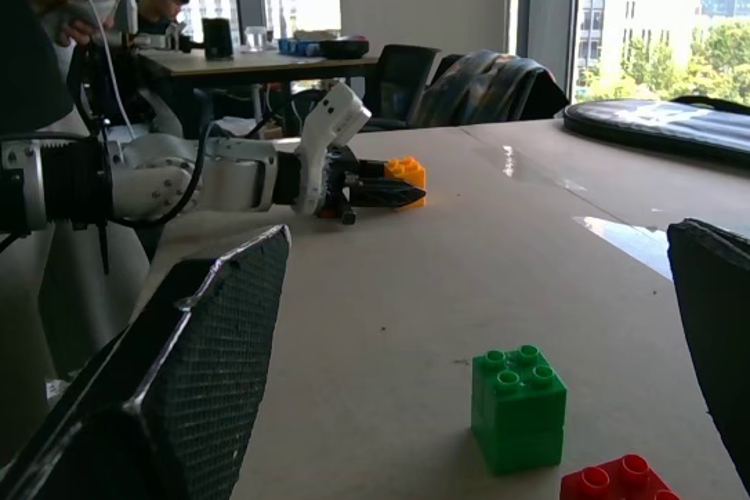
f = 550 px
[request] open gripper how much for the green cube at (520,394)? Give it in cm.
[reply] 4.0cm
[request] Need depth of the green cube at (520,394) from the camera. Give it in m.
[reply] 0.223m
